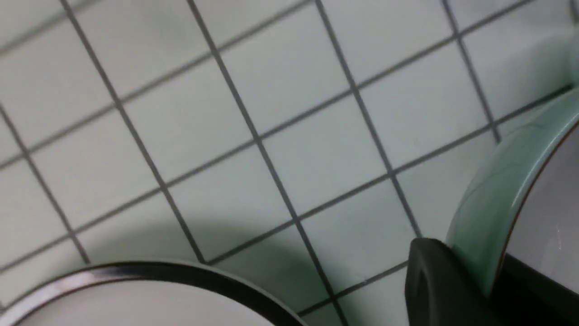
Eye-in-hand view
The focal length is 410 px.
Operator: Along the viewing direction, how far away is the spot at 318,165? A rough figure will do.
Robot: 19cm
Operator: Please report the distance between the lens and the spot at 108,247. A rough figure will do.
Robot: 19cm
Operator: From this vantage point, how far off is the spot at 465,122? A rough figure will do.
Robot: 19cm
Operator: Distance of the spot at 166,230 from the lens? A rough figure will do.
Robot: 19cm
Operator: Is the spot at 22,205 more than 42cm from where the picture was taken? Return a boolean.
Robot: false
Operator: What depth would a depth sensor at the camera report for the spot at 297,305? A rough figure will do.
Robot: 19cm
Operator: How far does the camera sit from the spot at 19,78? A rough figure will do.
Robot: 18cm
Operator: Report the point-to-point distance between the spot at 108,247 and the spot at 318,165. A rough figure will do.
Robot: 10cm
